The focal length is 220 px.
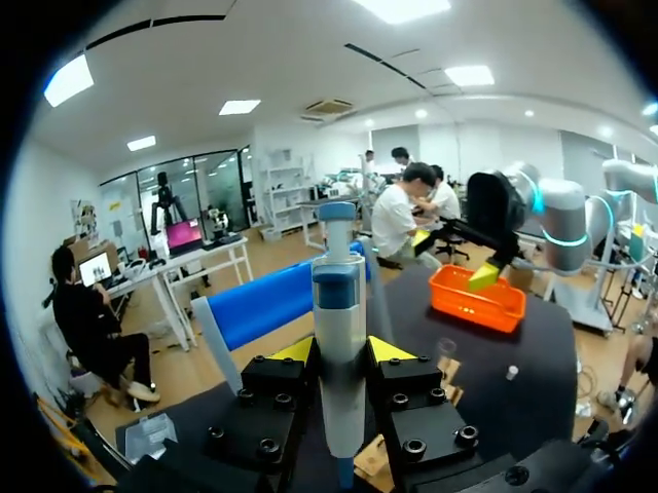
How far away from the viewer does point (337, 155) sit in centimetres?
560.3

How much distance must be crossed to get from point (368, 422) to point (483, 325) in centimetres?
40.7

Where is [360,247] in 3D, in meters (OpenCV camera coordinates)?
(0.036, -0.016, 0.369)

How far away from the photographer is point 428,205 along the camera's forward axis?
2.346 m

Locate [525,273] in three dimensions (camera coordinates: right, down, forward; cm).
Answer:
(187.9, 17.4, 159.8)

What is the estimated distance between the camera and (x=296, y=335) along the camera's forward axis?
1647 millimetres

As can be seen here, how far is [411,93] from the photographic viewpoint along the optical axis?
9.423ft

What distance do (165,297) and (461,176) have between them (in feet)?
18.771

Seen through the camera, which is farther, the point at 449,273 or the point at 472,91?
the point at 472,91

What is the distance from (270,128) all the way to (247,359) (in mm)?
4731

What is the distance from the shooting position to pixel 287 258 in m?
3.299

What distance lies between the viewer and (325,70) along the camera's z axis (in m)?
2.030

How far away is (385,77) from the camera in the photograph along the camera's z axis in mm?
2291

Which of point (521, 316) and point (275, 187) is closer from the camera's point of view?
point (521, 316)

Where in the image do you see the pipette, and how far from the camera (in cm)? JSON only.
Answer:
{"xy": [339, 298], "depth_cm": 9.1}

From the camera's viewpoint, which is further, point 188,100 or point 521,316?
point 188,100

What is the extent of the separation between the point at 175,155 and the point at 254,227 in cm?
297.9

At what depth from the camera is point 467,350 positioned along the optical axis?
1.374ft
